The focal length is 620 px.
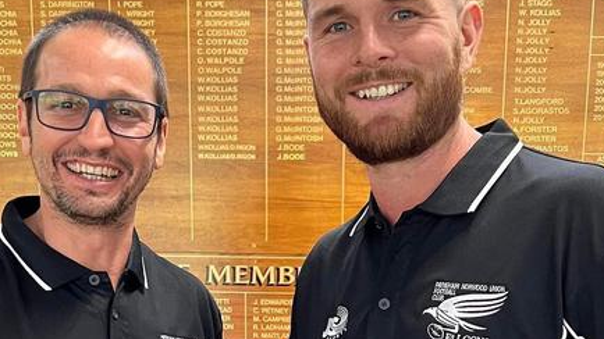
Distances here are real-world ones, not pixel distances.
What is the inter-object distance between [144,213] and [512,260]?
1.43 m

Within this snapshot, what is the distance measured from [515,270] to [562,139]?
1.28 meters

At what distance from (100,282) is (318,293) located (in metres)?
0.48

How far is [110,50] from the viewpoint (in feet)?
4.50

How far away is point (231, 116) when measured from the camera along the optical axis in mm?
2152

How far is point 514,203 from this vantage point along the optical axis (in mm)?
1110

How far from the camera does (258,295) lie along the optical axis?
2211mm

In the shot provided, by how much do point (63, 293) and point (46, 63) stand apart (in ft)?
1.68

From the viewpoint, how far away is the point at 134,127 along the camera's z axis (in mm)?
1382

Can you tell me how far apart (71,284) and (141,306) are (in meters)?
0.17

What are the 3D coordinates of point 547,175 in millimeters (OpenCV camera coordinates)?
(435, 12, 1124)

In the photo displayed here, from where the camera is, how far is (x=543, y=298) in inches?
40.5

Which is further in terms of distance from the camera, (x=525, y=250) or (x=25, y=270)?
(x=25, y=270)

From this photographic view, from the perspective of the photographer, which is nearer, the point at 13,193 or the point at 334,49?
the point at 334,49

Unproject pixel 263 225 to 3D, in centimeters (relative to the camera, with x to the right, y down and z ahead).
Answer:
(-14, 20, 218)

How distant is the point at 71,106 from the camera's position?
4.43 feet

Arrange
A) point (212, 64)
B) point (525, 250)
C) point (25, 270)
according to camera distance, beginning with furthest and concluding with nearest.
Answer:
point (212, 64) → point (25, 270) → point (525, 250)

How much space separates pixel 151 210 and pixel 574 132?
4.89 feet

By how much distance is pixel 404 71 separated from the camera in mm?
1123

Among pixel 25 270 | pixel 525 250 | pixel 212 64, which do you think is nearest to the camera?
pixel 525 250

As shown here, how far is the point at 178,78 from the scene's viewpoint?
84.1 inches

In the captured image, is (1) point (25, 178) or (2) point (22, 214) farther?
(1) point (25, 178)

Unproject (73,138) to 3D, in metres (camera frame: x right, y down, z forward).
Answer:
(-0.50, -0.07, 1.34)
